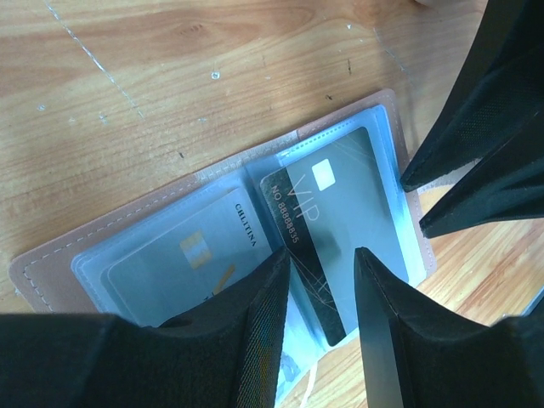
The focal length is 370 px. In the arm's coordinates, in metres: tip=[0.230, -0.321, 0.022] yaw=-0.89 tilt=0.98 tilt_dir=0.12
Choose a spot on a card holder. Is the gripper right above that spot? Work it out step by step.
Card holder: at (48, 264)
Going straight down, the gripper lands at: (309, 250)
Gap right in the picture: about -0.089 m
Gap up in the picture: about 0.005 m, after correcting for the viewing angle (in raw pixels, the point is below the landing spot)
Picture right, in the arm's axes = (cos(yaw), sin(yaw)) = (cos(-0.89), sin(-0.89)) = (0.629, -0.777)
Picture up, in the arm's axes = (-sin(yaw), cos(yaw)) = (0.777, 0.629)
Move = gap right * picture right + gap up * picture up = -0.089 * (0.629, -0.777) + 0.005 * (0.777, 0.629) = (-0.052, 0.072) m
New position = tip + move = (0.230, -0.321) + (-0.052, 0.072) = (0.178, -0.249) m
Length of the move = sqrt((-0.052)^2 + 0.072^2) = 0.089 m
Lined up (within 0.02 m)? 0.089 >= 0.02, so no
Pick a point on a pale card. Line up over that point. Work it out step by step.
Pale card: at (184, 264)
Going straight down, the gripper lands at: (309, 250)
Gap right in the picture: about -0.050 m
Gap up in the picture: about 0.000 m
Picture right, in the arm's axes = (cos(yaw), sin(yaw)) = (cos(-0.89), sin(-0.89)) = (0.629, -0.777)
Picture up, in the arm's axes = (-sin(yaw), cos(yaw)) = (0.777, 0.629)
Move = gap right * picture right + gap up * picture up = -0.050 * (0.629, -0.777) + 0.000 * (0.777, 0.629) = (-0.031, 0.039) m
New position = tip + move = (0.230, -0.321) + (-0.031, 0.039) = (0.199, -0.282) m
Length of the move = sqrt((-0.031)^2 + 0.039^2) = 0.050 m
Lined up before moving (within 0.02 m)? 0.050 >= 0.02, so no
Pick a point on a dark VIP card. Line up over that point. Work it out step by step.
Dark VIP card: at (327, 212)
Going straight down, the gripper lands at: (309, 250)
Gap right in the picture: about 0.009 m
Gap up in the picture: about 0.016 m
Picture right, in the arm's axes = (cos(yaw), sin(yaw)) = (cos(-0.89), sin(-0.89)) = (0.629, -0.777)
Picture up, in the arm's axes = (-sin(yaw), cos(yaw)) = (0.777, 0.629)
Move = gap right * picture right + gap up * picture up = 0.009 * (0.629, -0.777) + 0.016 * (0.777, 0.629) = (0.018, 0.003) m
New position = tip + move = (0.230, -0.321) + (0.018, 0.003) = (0.248, -0.318) m
Length of the move = sqrt(0.018^2 + 0.003^2) = 0.018 m
Lined up before moving (within 0.02 m)? 0.018 < 0.02, so yes
